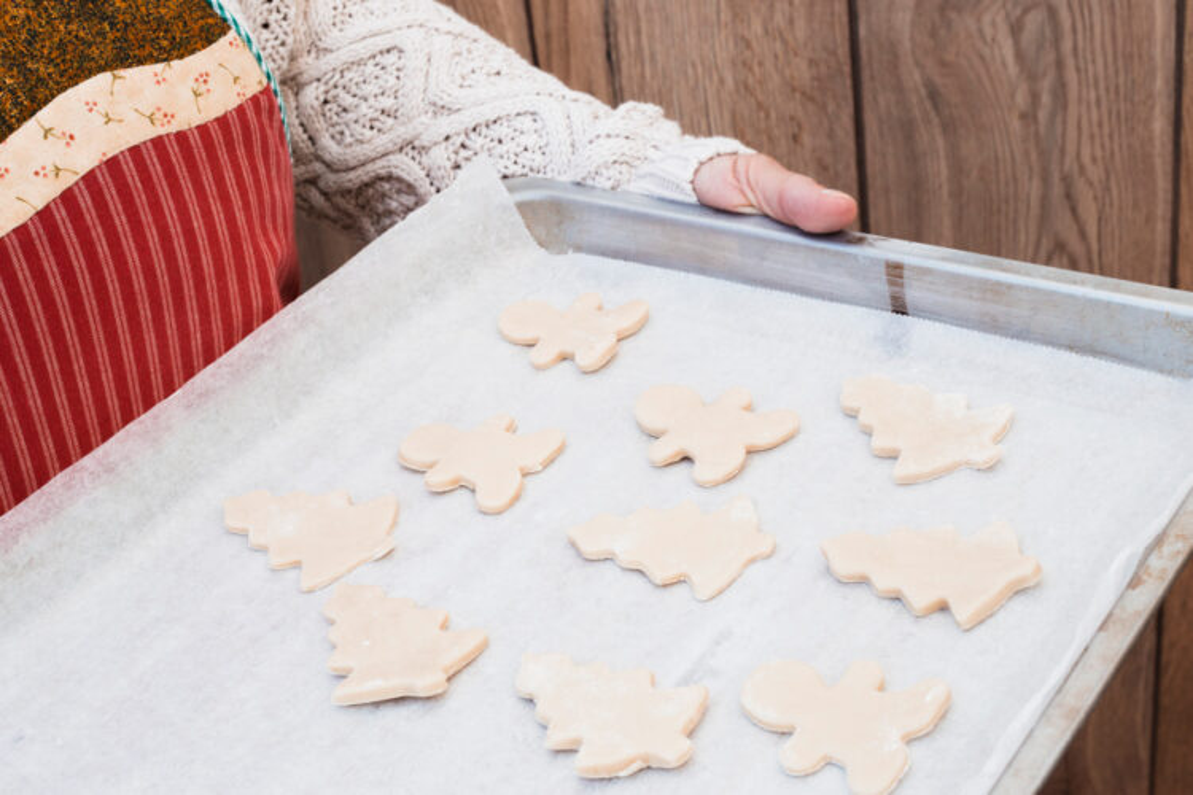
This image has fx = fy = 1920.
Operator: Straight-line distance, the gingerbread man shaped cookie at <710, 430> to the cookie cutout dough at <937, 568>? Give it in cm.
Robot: Close to 13.2 cm.
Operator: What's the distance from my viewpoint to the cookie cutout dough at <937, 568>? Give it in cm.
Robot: About 75.6 cm.
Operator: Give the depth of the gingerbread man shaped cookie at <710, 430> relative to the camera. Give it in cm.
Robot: It's roughly 84.3 cm from the lens.
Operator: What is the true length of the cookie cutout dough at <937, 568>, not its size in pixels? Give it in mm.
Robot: Approximately 85 mm.
